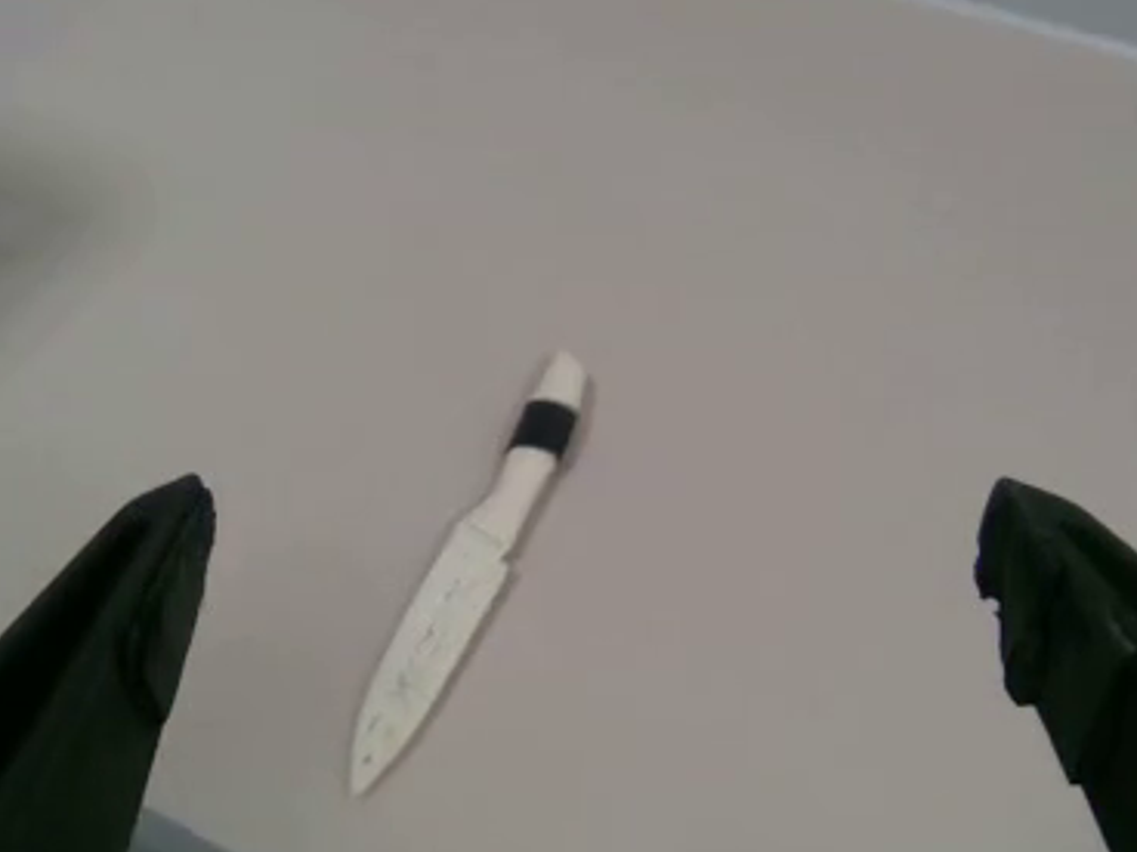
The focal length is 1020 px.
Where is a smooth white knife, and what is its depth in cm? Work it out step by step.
Location: (452, 606)
Edges: (350, 780), (585, 374)
Apparent size = √((585 - 350)² + (780 - 374)²) = 469 px
True size ≈ 18.2 cm
Distance = focal length × true size / apparent size = 1020 × 18.2 / 469 = 39.6 cm
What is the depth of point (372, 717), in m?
0.356
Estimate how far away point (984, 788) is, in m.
0.344
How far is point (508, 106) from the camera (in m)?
0.487
